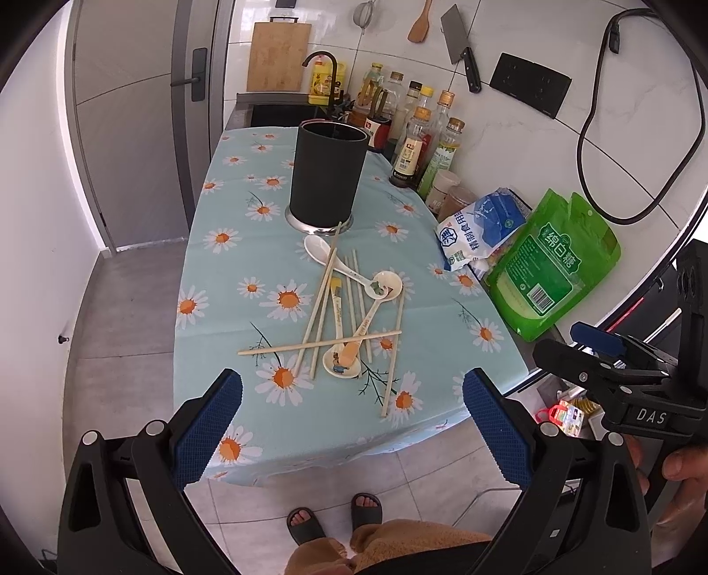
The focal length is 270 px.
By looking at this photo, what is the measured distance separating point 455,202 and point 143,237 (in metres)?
1.802

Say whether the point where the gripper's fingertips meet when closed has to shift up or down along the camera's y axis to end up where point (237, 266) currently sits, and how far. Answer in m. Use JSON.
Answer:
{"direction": "up", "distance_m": 0.077}

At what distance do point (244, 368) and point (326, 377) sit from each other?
0.301 feet

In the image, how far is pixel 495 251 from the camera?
1.384ft

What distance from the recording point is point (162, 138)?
3.128 ft

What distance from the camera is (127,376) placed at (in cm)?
93.1

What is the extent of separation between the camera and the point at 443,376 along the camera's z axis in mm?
320

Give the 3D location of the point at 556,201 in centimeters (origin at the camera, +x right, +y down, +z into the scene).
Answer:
(29.8, -14.1, 30.9)

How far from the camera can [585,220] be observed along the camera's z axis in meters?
0.272

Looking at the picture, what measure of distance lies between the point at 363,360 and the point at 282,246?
0.214 meters

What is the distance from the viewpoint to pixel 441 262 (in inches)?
18.02

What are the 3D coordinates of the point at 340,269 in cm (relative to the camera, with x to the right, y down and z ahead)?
(-2.1, -3.7, 38.1)

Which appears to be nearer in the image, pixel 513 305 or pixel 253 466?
pixel 253 466

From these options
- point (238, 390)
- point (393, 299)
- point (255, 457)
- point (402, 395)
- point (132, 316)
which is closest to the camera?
point (238, 390)

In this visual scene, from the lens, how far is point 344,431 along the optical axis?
0.255 metres

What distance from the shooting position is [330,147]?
32.6cm

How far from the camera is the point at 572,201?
0.270 meters

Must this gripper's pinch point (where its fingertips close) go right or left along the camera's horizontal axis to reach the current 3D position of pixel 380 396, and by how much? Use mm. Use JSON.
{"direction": "right", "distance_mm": 28}

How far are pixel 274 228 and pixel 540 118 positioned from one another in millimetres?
499

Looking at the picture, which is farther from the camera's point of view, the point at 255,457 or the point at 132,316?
the point at 132,316

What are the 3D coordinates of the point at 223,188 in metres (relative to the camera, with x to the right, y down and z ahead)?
(-0.264, -0.215, 0.472)

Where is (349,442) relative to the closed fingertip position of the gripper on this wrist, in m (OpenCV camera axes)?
(-0.006, 0.114, 0.119)

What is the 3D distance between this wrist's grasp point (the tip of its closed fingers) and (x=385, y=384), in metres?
0.183

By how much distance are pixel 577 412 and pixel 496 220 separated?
1.513 metres

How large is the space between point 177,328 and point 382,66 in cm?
98.3

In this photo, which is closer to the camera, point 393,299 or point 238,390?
point 238,390

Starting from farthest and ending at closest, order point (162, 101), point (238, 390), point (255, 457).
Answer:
1. point (162, 101)
2. point (255, 457)
3. point (238, 390)
